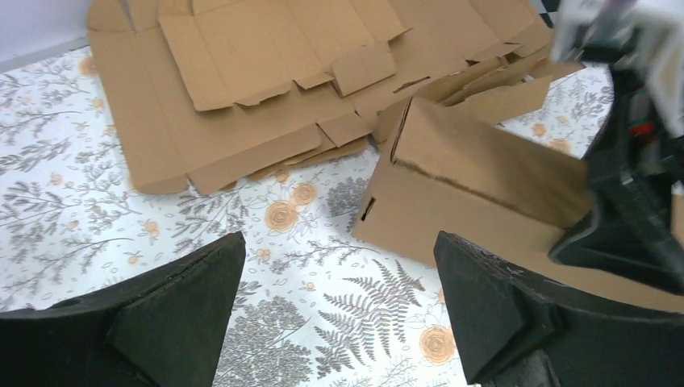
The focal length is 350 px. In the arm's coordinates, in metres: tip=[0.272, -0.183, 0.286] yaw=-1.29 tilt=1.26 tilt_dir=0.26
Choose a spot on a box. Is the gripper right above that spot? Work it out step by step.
Box: at (469, 181)
Spot straight below the gripper: (325, 302)
Gap right in the picture: about 0.088 m
Gap up in the picture: about 0.057 m
Picture right, in the arm's axes = (cos(yaw), sin(yaw)) = (cos(-1.29), sin(-1.29)) = (0.277, -0.961)
Picture up, in the arm's axes = (-sin(yaw), cos(yaw)) = (0.961, 0.277)
Move = gap right * picture right + gap up * picture up = 0.088 * (0.277, -0.961) + 0.057 * (0.961, 0.277) = (0.079, -0.069) m
Goal = tip + move = (0.272, -0.183) + (0.079, -0.069) = (0.351, -0.252) m
Length of the move = sqrt(0.079^2 + (-0.069)^2) = 0.105 m
Lined up (within 0.02 m)? 0.105 >= 0.02, so no
